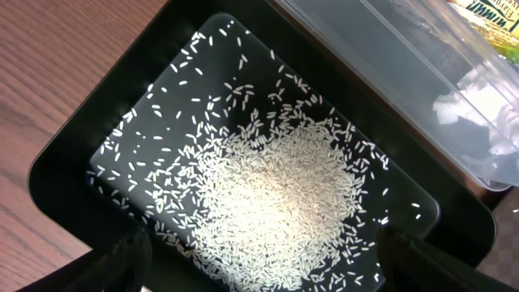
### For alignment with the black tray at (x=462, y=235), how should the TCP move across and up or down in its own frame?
Right: 15.3 cm and down: 7.5 cm.

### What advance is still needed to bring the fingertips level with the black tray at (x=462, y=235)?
7.8 cm.

